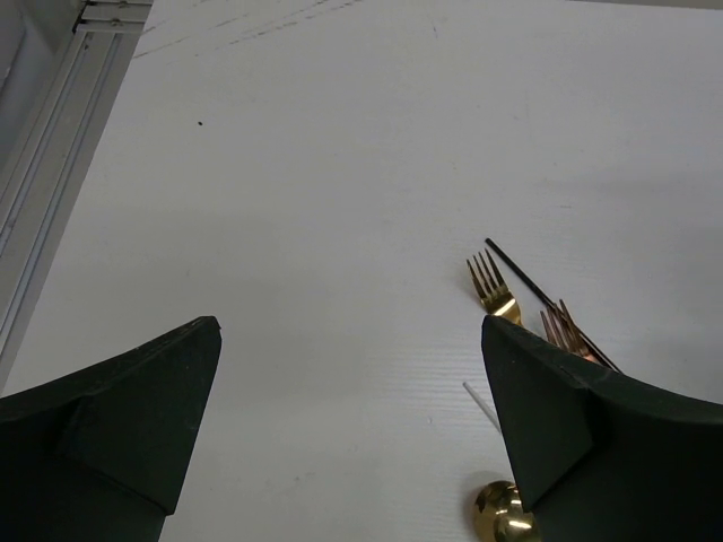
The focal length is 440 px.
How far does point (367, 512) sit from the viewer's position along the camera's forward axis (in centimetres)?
26.5

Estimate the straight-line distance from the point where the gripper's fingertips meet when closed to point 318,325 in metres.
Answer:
0.167

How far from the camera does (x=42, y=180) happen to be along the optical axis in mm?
380

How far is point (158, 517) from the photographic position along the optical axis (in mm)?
108

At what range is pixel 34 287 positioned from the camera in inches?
13.27

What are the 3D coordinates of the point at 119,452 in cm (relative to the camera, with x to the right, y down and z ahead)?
(-5.1, 3.6, 9.1)

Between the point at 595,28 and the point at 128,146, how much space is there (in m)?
0.477

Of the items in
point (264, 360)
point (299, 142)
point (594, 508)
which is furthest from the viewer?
point (299, 142)

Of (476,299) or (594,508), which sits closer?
(594,508)

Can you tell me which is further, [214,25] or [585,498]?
[214,25]

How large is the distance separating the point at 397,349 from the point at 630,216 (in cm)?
22.7

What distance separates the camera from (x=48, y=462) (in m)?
0.071

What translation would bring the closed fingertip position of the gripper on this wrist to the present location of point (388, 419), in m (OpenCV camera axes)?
(0.021, 0.076, 0.138)

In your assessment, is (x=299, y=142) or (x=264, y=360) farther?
(x=299, y=142)

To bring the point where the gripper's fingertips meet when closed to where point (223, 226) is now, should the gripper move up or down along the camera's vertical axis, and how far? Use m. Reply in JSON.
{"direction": "up", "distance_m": 0.056}

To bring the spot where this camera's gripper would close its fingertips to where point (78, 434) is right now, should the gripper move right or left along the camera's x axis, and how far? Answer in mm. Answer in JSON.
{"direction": "left", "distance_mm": 45}

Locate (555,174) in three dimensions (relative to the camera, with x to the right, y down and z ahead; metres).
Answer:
(0.163, -0.088, 0.377)

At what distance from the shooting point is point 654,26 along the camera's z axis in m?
0.463

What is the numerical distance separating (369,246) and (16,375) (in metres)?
0.258

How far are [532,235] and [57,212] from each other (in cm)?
39.1

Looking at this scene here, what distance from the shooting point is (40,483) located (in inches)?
2.72

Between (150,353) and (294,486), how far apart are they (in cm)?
19.6

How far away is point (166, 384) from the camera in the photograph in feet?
0.367

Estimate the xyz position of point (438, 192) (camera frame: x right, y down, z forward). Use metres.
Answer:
(0.061, -0.070, 0.365)

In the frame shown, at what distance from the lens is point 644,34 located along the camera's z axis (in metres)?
0.457

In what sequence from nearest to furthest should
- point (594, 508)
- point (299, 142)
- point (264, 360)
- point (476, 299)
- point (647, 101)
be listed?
point (594, 508) → point (264, 360) → point (476, 299) → point (299, 142) → point (647, 101)

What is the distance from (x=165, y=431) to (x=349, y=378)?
19.3cm
